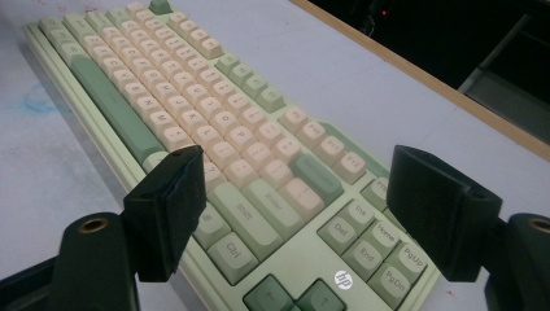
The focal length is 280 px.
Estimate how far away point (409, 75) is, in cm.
43.0
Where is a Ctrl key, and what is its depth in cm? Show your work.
Position in the image: (231, 255)
Endpoints: (219, 241), (245, 274)
Span in the image = sqrt((245 - 219)^2 + (274 - 241)^2) = 42 px
Actual span: about 2.1 cm
Distance = focal length * actual span / span in the image = 280 * 2.1 / 42 = 14.0 cm
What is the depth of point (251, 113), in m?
0.213
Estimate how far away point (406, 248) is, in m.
0.163
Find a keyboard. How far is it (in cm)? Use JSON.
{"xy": [300, 245], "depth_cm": 16.1}
